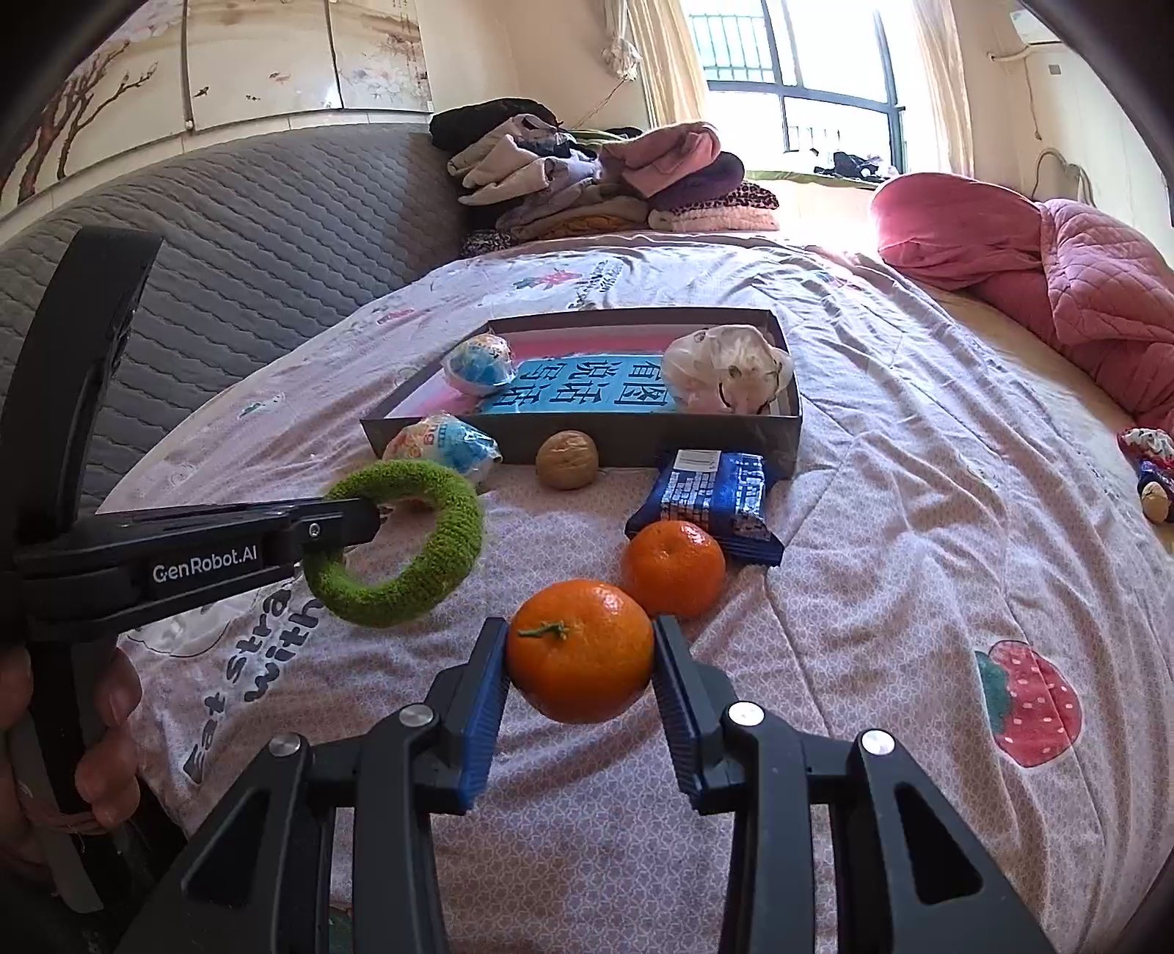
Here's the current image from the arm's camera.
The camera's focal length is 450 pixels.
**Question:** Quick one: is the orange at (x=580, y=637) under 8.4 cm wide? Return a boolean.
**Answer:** True

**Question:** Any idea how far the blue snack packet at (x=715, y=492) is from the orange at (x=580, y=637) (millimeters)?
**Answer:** 115

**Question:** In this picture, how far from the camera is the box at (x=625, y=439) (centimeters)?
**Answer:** 24.7

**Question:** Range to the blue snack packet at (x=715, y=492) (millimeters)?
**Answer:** 192

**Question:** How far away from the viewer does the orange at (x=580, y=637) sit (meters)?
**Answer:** 0.102

